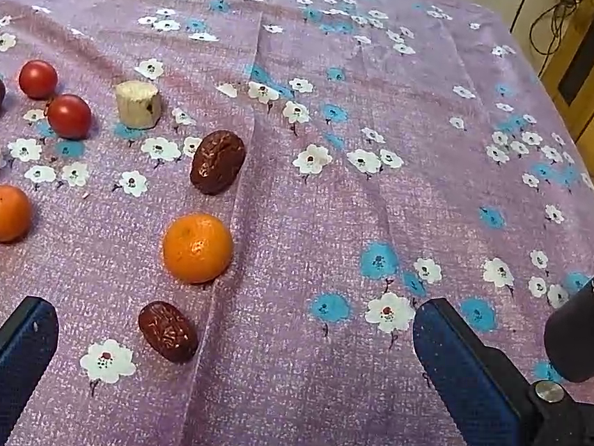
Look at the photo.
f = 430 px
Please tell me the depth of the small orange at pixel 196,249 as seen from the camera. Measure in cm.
Approx. 21 cm.

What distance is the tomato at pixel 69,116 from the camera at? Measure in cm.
Approx. 27 cm.

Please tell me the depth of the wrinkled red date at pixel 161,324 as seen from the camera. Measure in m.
Approx. 0.19 m.

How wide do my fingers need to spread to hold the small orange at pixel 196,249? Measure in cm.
Approx. 4 cm.

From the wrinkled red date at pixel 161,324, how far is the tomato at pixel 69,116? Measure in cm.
Approx. 16 cm.

